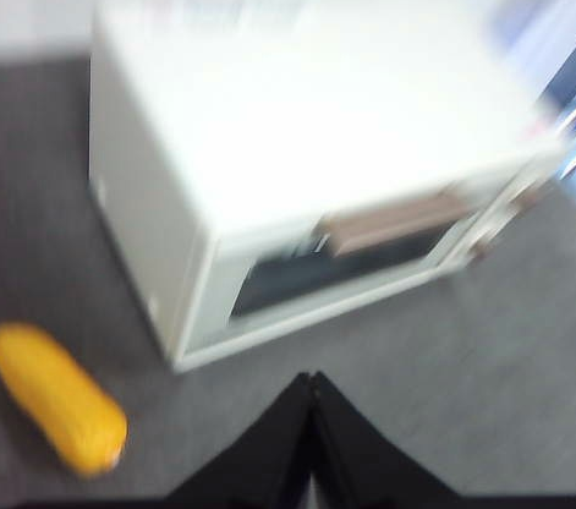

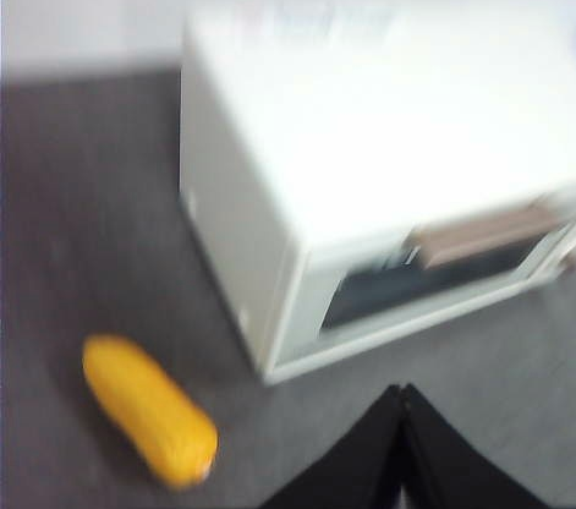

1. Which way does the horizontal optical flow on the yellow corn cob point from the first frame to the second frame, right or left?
right
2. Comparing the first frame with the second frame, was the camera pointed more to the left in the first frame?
no
